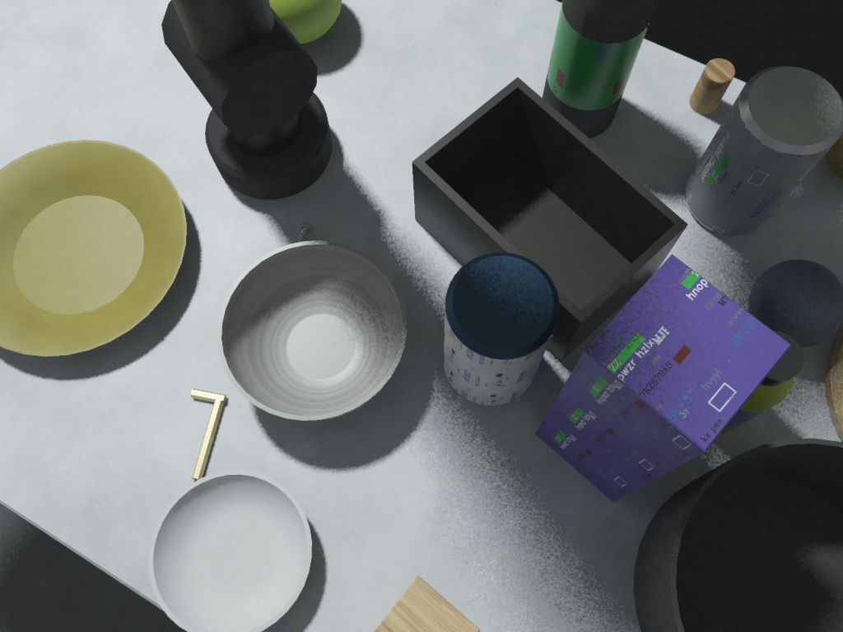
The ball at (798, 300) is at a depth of 514 millimeters.
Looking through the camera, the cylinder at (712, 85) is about 598 millimeters away.
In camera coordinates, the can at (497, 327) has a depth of 444 millimeters.
